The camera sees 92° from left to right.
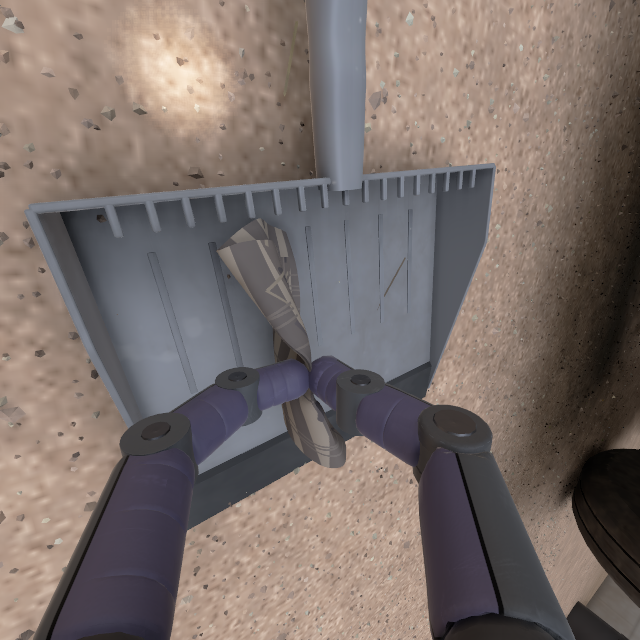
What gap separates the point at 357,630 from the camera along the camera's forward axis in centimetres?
40.3

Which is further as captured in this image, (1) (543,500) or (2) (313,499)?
(1) (543,500)

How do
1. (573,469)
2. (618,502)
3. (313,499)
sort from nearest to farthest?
(313,499)
(618,502)
(573,469)

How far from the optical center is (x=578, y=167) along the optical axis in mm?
353

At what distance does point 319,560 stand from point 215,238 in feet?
1.072

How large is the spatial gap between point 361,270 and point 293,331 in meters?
0.119

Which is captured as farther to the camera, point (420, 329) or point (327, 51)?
point (420, 329)

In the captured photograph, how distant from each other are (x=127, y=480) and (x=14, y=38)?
0.163 metres

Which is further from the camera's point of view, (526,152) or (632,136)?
(632,136)

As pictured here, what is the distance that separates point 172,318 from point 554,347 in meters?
0.535

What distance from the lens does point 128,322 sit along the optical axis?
6.22 inches

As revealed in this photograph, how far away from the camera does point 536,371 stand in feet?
1.518

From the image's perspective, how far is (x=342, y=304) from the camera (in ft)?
0.745

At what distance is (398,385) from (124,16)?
28.8 cm

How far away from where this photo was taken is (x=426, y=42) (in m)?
0.204

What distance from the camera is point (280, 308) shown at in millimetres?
121

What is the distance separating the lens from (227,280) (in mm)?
178

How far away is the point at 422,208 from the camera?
0.793 feet

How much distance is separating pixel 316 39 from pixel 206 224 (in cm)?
9.4

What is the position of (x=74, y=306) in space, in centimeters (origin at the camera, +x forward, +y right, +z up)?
(10.8, -8.6, 0.5)

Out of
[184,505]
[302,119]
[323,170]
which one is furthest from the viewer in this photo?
[302,119]

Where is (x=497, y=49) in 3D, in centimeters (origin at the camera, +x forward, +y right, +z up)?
(23.8, 13.7, 20.9)

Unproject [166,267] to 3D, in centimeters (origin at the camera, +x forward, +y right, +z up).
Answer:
(16.0, -7.9, 2.7)
